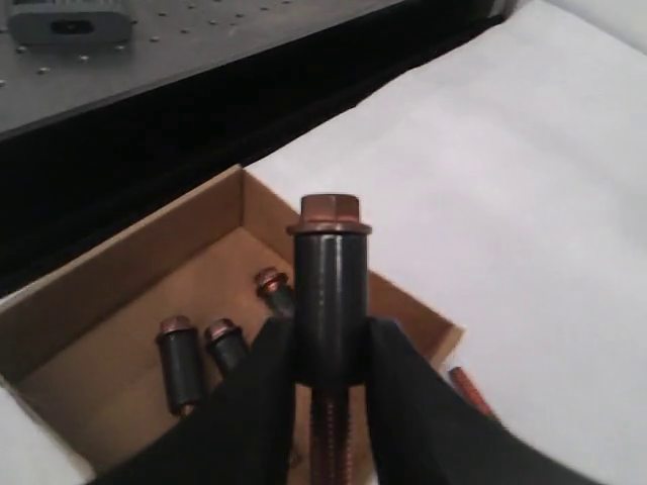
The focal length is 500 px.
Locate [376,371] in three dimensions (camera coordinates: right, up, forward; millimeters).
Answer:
(10, -30, 99)

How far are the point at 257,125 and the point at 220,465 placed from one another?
0.273 metres

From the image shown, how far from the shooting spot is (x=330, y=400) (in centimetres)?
10.8

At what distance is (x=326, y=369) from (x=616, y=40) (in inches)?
20.57

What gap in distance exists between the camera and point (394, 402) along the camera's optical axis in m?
0.083

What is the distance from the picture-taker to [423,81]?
0.383 m

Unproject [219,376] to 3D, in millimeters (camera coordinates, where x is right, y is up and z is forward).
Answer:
(-45, -68, 218)

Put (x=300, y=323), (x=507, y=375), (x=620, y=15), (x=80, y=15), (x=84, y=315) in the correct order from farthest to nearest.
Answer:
(x=620, y=15), (x=80, y=15), (x=507, y=375), (x=84, y=315), (x=300, y=323)

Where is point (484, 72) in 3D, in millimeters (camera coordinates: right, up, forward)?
(131, 121, 410)

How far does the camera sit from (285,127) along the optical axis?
327 mm

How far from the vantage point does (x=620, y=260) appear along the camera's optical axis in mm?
316

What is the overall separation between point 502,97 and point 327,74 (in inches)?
5.56

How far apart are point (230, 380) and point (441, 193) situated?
0.251m

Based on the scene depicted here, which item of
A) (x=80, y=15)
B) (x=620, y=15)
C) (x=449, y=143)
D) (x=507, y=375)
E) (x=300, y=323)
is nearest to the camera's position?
(x=300, y=323)

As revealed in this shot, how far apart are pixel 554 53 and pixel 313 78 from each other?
23.8cm

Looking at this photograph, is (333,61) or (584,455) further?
(333,61)

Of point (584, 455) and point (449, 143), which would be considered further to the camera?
point (449, 143)

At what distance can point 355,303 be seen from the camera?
11.0cm

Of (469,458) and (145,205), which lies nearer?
(469,458)

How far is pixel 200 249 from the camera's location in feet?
0.833

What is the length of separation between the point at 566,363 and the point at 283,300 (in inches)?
6.00

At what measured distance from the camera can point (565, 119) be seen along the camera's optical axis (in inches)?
15.51

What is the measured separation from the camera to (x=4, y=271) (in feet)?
0.727
